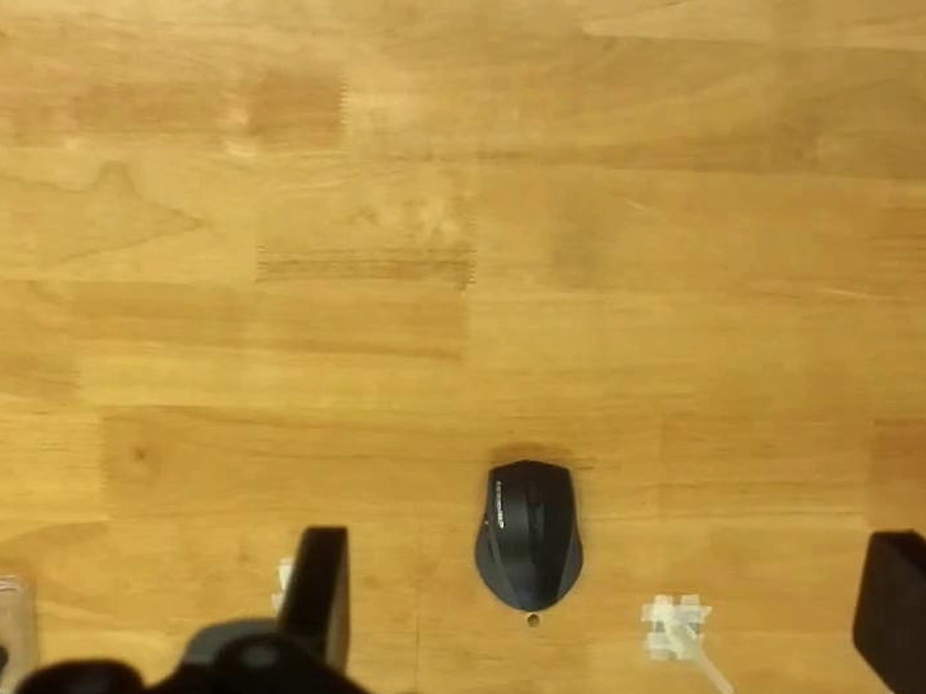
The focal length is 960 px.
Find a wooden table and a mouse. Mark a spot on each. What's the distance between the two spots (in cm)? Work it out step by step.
Wooden table: at (362, 332), depth ≈ 60.8 cm
Mouse: at (531, 535), depth ≈ 60.8 cm
Gap across the image ≈ 16.7 cm
Depth gap = 60.8 - 60.8 = 0.0 cm
Straight-line distance = √(gap across the image² + depth gap²) = √(16.7² + 0.0²) = 16.7 cm
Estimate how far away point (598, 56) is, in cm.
58.1
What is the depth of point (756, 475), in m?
0.65
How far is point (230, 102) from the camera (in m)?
0.57
